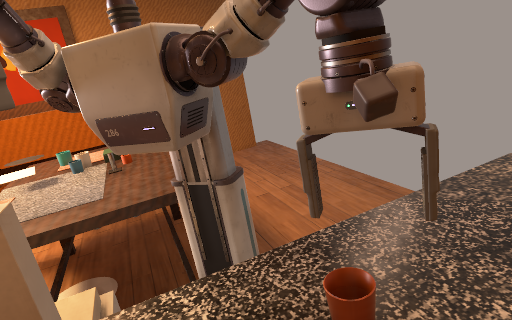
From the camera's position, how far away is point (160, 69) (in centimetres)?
62.2

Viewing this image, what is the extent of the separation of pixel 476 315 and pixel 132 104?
2.146ft

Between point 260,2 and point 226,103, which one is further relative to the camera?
point 226,103

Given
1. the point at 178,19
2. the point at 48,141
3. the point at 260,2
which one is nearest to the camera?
the point at 260,2

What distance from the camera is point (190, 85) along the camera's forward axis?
69.4cm

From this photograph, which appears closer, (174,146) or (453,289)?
(453,289)

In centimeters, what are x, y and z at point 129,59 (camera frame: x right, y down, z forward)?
(-24.7, -19.6, 64.1)

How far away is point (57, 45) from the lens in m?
0.737

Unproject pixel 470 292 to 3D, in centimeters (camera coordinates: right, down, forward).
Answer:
(25.8, 15.9, 39.5)

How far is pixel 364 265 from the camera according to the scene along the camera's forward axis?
1.566 feet

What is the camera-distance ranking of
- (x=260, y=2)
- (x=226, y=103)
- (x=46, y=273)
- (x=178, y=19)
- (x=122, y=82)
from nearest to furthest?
(x=260, y=2) → (x=122, y=82) → (x=46, y=273) → (x=178, y=19) → (x=226, y=103)

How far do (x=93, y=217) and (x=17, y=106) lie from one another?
3.037 m

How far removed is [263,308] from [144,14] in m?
4.336

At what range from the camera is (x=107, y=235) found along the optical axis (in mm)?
2880

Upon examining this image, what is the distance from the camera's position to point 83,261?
8.239ft

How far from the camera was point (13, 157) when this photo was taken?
3.449 meters

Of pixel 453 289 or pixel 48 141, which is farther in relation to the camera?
pixel 48 141

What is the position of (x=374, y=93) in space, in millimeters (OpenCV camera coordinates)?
(82, -46, 227)

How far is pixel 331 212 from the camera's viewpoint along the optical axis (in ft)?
8.331

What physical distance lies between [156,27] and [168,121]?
0.176 metres

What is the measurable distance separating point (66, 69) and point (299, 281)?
2.281 ft

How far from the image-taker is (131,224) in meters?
3.013

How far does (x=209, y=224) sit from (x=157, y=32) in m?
0.556
